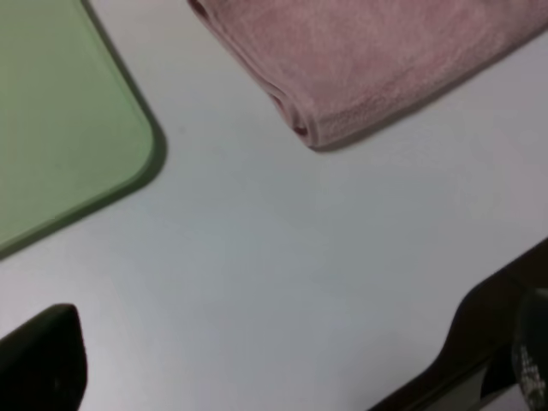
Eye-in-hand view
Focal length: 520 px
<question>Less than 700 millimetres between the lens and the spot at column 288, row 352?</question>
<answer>Yes</answer>
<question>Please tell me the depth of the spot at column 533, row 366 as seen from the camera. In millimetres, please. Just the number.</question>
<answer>91</answer>
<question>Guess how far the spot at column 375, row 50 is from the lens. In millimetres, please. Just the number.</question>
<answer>369</answer>
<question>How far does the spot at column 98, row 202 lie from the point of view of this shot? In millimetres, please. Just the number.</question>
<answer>358</answer>
